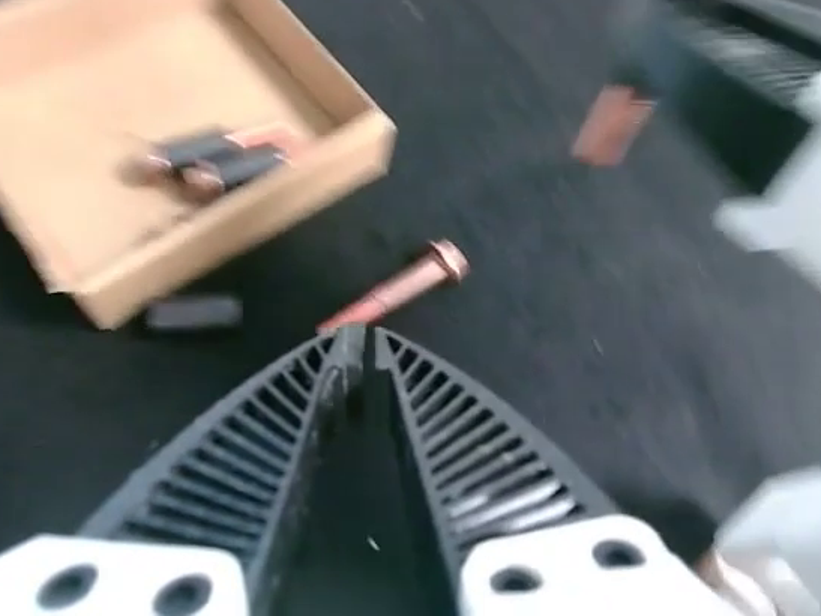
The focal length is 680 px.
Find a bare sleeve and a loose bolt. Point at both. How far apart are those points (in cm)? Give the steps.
Bare sleeve: pixel (194, 313), depth ≈ 31.0 cm
Loose bolt: pixel (399, 284), depth ≈ 33.3 cm
Gap in the image plane ≈ 9.3 cm
Depth gap = 33.3 - 31.0 = 2.3 cm
Distance = √(gap in the image plane² + depth gap²) = √(9.3² + 2.3²) = 9.6 cm
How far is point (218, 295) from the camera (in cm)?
32.1
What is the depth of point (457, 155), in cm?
38.7
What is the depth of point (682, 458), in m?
0.31
